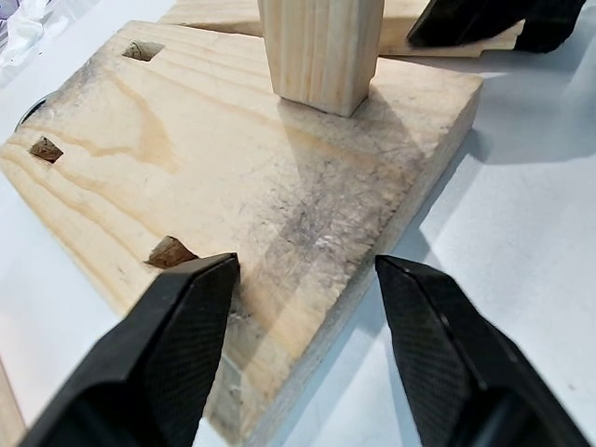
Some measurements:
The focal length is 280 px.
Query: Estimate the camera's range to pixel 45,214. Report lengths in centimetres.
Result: 13.8 cm.
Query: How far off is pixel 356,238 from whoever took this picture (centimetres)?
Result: 9.3 cm.
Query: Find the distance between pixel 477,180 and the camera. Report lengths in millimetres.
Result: 125 mm.
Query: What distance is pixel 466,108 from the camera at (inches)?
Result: 4.2 in.
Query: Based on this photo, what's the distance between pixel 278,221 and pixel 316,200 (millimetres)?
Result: 15 mm.
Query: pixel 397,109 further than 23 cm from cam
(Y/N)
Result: N.
